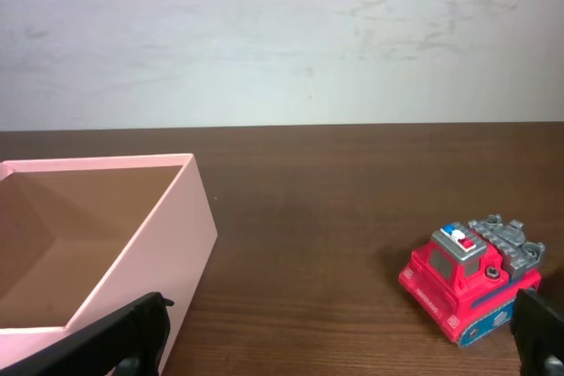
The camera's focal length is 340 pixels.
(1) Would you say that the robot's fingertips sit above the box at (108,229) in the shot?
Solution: no
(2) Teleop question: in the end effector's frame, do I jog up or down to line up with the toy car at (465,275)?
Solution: down
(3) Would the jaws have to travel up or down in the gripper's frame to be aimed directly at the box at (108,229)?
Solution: down
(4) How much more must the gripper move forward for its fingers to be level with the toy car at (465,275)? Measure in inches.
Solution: 4.6 in
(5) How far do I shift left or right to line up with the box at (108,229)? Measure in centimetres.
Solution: left 24.6 cm
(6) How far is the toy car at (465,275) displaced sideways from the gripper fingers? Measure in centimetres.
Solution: right 9.3 cm
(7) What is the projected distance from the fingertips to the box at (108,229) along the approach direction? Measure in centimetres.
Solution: 24.2 cm
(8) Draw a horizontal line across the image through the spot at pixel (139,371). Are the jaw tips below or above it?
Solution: above
